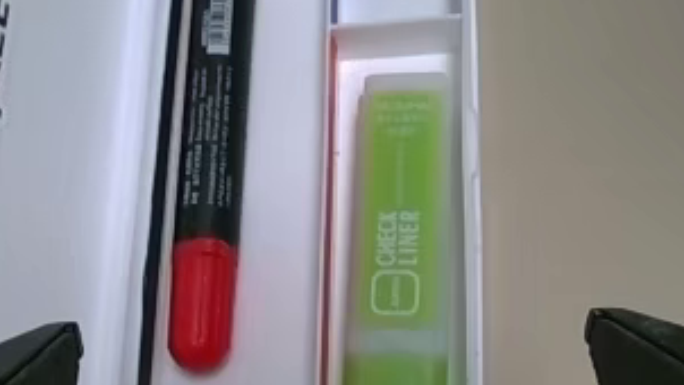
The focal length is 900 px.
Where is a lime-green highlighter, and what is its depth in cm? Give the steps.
Position in the image: (404, 279)
Edge pixels: (350, 285), (454, 289)
Span in the image = sqrt((454 - 350)^2 + (289 - 285)^2) = 104 px
Real span ≈ 2.6 cm
Distance from the camera = focal length * real span / span in the image = 900 * 2.6 / 104 = 22.5 cm
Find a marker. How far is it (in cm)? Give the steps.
Position in the image: (223, 19)
Edge pixels: (179, 156), (244, 160)
Span in the image = sqrt((244 - 179)^2 + (160 - 156)^2) = 65 px
Real span ≈ 1.8 cm
Distance from the camera = focal length * real span / span in the image = 900 * 1.8 / 65 = 24.9 cm
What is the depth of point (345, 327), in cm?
23.1
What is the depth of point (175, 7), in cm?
26.7
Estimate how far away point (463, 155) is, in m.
0.236
